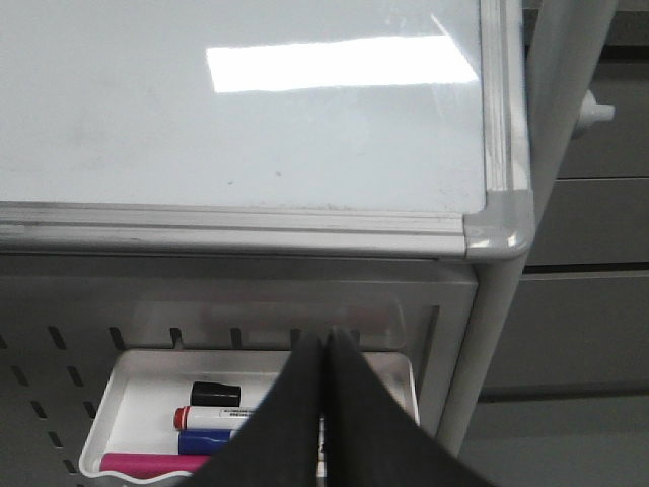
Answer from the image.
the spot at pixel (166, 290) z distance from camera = 29.4 centimetres
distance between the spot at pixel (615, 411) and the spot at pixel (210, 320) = 109.7 centimetres
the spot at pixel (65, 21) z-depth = 23.8 centimetres
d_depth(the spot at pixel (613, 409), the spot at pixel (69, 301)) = 78.9 centimetres
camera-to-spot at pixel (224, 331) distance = 32.9 centimetres
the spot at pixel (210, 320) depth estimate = 31.8 centimetres
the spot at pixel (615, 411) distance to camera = 109.3 centimetres
